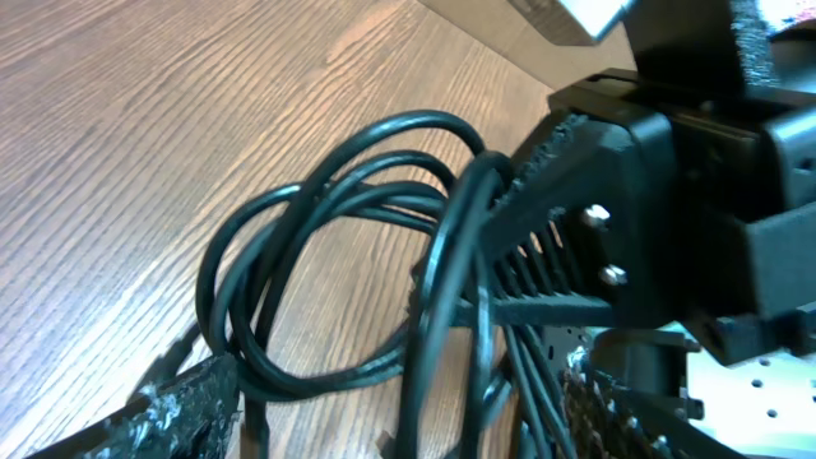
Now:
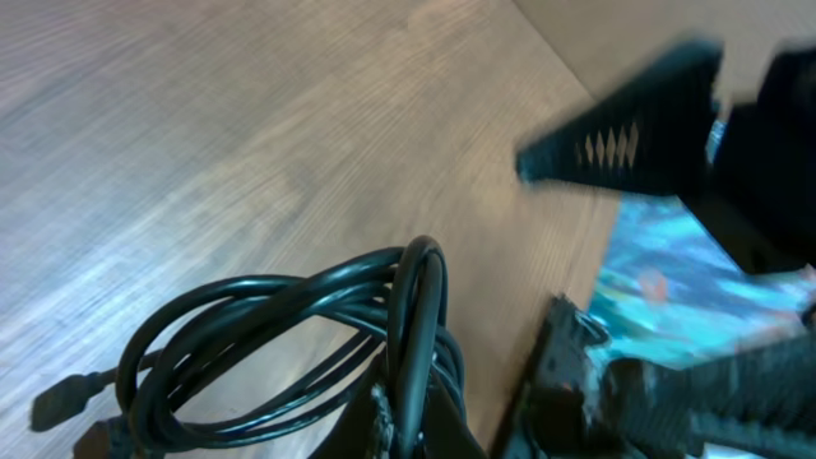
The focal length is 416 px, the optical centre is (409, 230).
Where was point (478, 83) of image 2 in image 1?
[413, 95]
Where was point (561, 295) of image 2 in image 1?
hidden
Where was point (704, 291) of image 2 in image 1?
hidden
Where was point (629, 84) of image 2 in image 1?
moved
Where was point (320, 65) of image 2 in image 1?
[248, 124]
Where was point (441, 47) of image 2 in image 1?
[367, 72]
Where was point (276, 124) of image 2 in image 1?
[215, 193]
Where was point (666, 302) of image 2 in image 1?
hidden
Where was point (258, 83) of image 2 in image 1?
[189, 159]
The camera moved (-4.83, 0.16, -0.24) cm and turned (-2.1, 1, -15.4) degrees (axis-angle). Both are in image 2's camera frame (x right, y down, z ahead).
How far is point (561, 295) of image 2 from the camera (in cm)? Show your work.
Same point in image 1: hidden, so can't triangulate
Estimated depth ≈ 50.4 cm
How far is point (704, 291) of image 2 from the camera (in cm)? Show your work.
Same point in image 1: hidden, so can't triangulate
Estimated depth ≈ 90.1 cm
